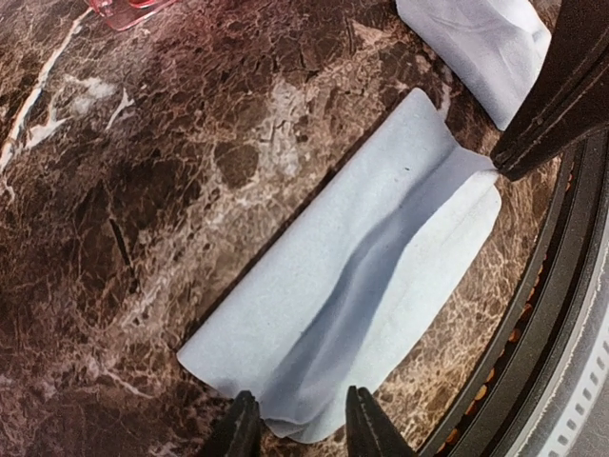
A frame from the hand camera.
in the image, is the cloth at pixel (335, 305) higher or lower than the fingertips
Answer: In the image, the cloth at pixel (335, 305) appears higher than the fingertips.
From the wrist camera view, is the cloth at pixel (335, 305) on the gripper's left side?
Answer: No.
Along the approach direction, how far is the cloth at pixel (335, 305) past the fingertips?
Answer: The cloth at pixel (335, 305): 27mm.
